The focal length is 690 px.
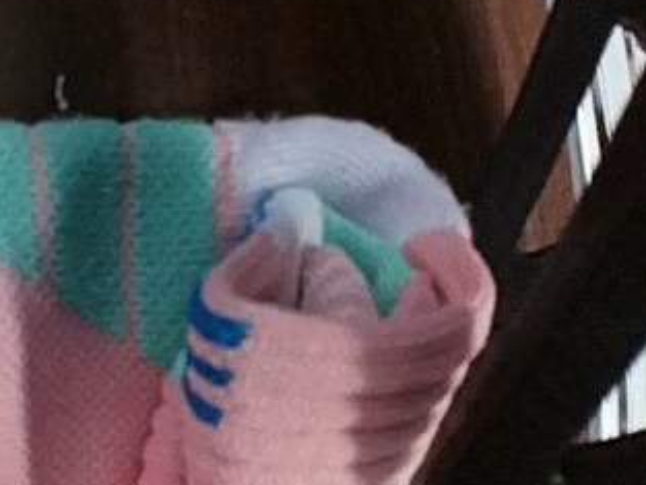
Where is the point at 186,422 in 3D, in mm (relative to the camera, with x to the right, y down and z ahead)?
(-15, 20, 76)

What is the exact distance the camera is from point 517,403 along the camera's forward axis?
63mm

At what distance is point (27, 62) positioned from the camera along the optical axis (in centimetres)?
9.1

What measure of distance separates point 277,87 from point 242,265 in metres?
0.047

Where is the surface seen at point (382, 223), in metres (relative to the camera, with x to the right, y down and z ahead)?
(0.009, -0.003, 0.106)

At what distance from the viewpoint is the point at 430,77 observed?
14.5 cm

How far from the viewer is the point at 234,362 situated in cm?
7.2

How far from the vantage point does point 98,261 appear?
0.090 metres

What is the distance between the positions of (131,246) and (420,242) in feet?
0.136

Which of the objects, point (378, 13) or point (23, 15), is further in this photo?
point (378, 13)

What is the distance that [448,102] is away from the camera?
148 millimetres

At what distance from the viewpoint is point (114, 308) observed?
91mm

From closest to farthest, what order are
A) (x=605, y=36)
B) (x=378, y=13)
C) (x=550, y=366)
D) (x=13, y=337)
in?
(x=550, y=366) → (x=13, y=337) → (x=605, y=36) → (x=378, y=13)

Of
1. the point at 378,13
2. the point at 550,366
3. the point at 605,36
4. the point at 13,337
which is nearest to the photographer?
the point at 550,366

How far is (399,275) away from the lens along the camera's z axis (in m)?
0.099

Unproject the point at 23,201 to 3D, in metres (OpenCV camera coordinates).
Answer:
(-0.039, -0.005, 0.085)

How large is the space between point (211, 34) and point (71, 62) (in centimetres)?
2.5

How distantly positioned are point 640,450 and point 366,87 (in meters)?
0.088

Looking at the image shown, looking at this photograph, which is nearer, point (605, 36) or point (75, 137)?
point (75, 137)

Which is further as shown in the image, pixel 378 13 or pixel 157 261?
pixel 378 13

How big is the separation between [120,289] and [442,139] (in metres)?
0.082

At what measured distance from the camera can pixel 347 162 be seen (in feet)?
0.350

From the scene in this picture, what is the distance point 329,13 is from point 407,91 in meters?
0.024
